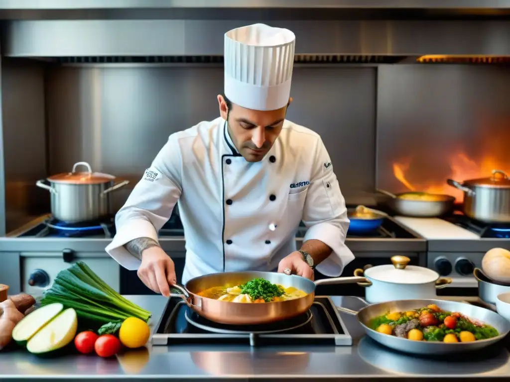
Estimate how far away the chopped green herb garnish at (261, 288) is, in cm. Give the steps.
Edge pixels: (238, 287), (284, 291)
Physical span: about 13.8 cm
Span in the image = sqrt((284 - 238)^2 + (291 - 287)^2) = 46 px
Focal length: about 570 px
Distance = focal length * physical span / span in the image = 570 * 13.8 / 46 = 171.0 cm
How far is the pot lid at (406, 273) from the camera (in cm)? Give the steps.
Edge pixels: (364, 273), (439, 275)
Physical span: about 26.4 cm
Span in the image = sqrt((439 - 364)^2 + (275 - 273)^2) = 75 px
Distance = focal length * physical span / span in the image = 570 * 26.4 / 75 = 200.6 cm
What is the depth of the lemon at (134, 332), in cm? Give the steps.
Edge pixels: (134, 317), (134, 348)
Physical span: about 8.8 cm
Span in the image = 348 - 317 = 31 px
Distance = focal length * physical span / span in the image = 570 * 8.8 / 31 = 161.8 cm
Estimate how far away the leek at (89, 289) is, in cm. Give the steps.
Edge pixels: (51, 283), (151, 316)
Physical span: about 30.9 cm
Span in the image = sqrt((151 - 51)^2 + (316 - 283)^2) = 105 px
Distance = focal length * physical span / span in the image = 570 * 30.9 / 105 = 167.7 cm
